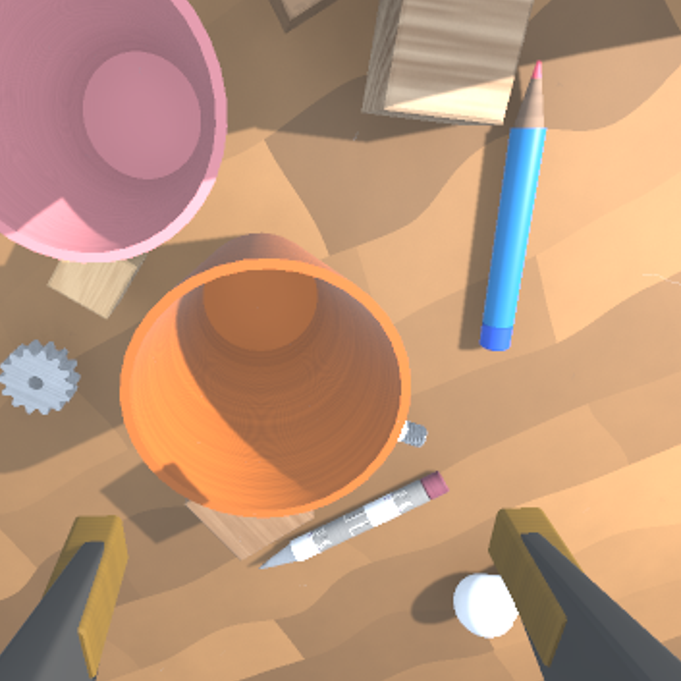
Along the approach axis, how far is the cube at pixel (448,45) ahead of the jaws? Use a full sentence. Along where the gripper points, the separation between its tips and the cube at pixel (448,45) is 5.0 inches.
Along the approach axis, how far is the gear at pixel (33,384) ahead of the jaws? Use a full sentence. Along where the gripper points, the separation between its tips and the gear at pixel (33,384) is 5.9 inches.
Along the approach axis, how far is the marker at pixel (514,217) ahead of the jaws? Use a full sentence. Along where the gripper points, the separation between its tips and the marker at pixel (514,217) is 6.0 inches.
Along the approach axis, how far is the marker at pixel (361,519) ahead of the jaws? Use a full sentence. Along where the gripper points, the separation between its tips and the marker at pixel (361,519) is 5.7 inches.
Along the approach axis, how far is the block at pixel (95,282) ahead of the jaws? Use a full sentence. Along where the gripper points, the separation between its tips and the block at pixel (95,282) is 5.3 inches.
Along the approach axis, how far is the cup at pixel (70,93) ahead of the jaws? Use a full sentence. Along where the gripper points, the separation between its tips and the cup at pixel (70,93) is 5.9 inches.
